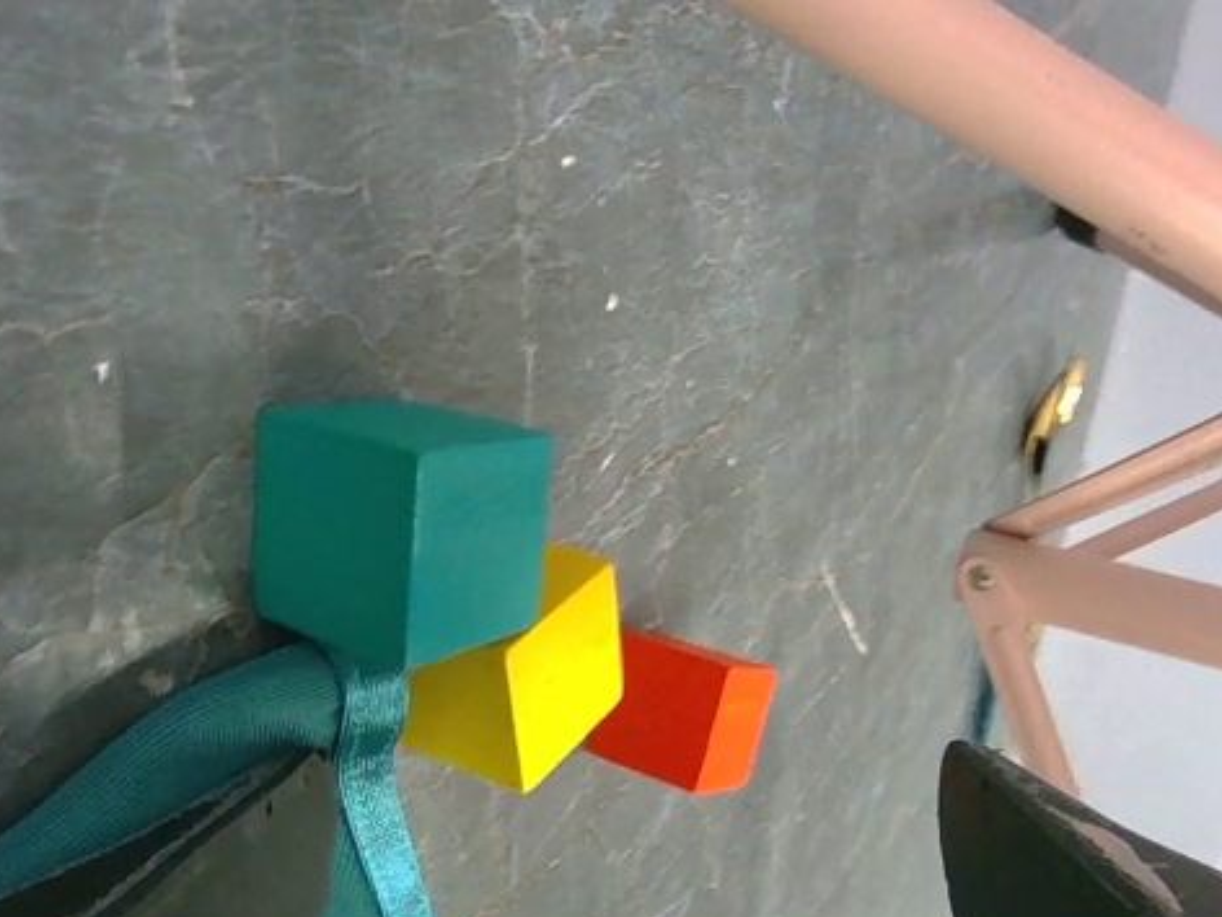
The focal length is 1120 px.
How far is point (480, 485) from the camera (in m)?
0.127
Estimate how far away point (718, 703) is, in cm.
20.5
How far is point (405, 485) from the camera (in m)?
0.119
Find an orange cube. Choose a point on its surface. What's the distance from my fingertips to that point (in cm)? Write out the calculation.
Where the fingertips would meet: pixel (626, 765), depth ≈ 14.9 cm
Orange cube: pixel (682, 731), depth ≈ 20.9 cm
Ahead = object depth − fingertip depth = 20.9 − 14.9 = 6.0 cm
Right of the fingertips ≈ 1.0 cm
Down from the fingertips ≈ 0.1 cm
Distance = √(ahead² + right² + down²) = √(6.0² + 1.0² + 0.1²) = 6.1 cm
